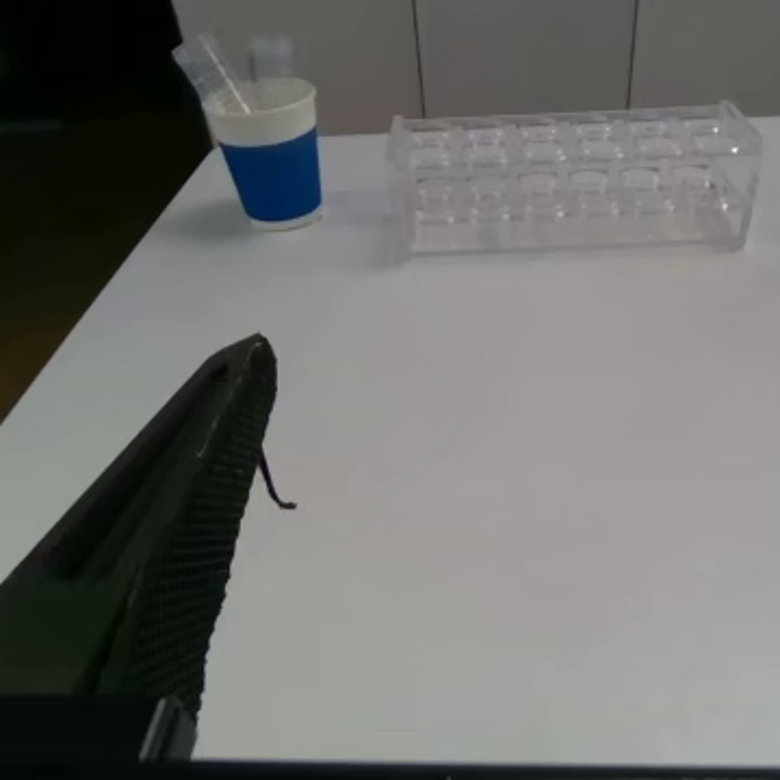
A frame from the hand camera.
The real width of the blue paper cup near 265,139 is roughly 64 mm.
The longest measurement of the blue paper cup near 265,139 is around 105 mm.
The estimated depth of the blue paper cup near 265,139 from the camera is 476 mm.
